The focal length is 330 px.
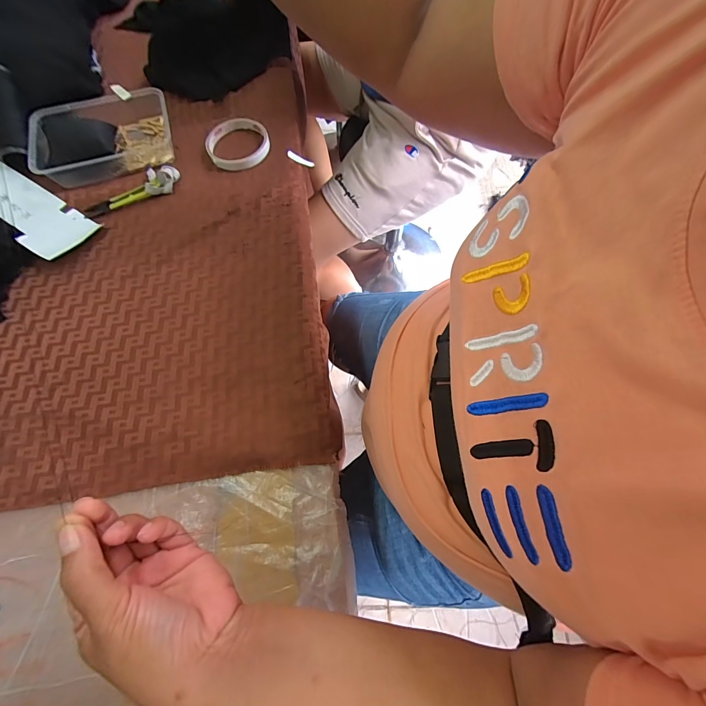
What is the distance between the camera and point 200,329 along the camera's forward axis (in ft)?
1.207

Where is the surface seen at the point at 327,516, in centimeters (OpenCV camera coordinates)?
(-2.3, 14.9, 30.2)

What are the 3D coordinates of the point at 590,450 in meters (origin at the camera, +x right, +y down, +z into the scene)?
(0.099, 0.041, 0.138)

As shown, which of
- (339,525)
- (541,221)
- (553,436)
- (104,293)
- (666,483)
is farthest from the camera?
(104,293)

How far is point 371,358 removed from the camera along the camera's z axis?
530mm

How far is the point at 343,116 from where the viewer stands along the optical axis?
2.703ft

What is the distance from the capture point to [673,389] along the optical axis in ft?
0.399

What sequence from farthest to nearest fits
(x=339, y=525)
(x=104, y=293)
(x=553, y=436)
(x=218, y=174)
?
(x=218, y=174) > (x=104, y=293) > (x=339, y=525) > (x=553, y=436)

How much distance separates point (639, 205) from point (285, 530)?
331 mm

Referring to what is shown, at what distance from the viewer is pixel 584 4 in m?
0.157

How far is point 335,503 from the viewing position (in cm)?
30.6

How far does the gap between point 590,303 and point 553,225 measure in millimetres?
48

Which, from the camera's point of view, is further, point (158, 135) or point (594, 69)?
point (158, 135)

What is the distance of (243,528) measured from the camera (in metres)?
0.301

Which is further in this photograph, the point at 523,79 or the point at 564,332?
the point at 523,79

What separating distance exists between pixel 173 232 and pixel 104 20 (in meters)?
0.567

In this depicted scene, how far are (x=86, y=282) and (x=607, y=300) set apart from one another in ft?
1.632

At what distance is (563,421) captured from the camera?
0.495 feet

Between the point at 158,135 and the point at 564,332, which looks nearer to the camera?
the point at 564,332

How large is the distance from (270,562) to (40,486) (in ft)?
0.762

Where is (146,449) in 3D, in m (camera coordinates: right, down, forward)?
(-0.200, 0.094, 0.320)

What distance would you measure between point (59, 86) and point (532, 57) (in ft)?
2.135

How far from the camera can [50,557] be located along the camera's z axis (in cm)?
29.9
